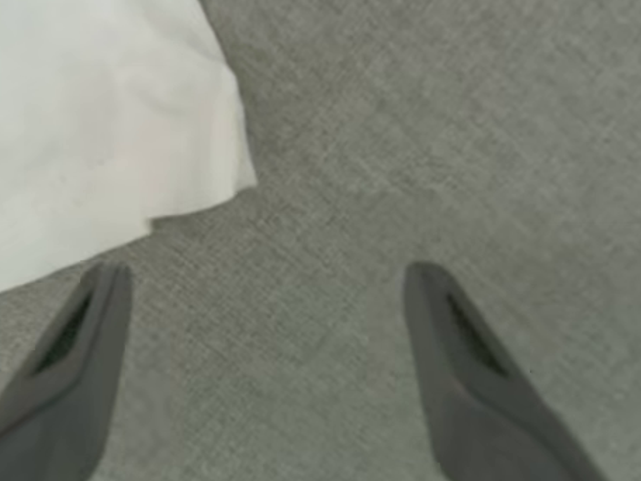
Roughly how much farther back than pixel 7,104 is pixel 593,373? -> approx. 49 millimetres
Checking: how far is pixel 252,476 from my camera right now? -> approx. 163 millimetres
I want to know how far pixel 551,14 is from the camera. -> approx. 153 millimetres
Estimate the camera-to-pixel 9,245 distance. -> approx. 134 millimetres
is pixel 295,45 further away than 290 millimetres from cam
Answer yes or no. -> no
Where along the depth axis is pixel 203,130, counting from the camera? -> approx. 133 millimetres
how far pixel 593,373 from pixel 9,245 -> approx. 142 millimetres
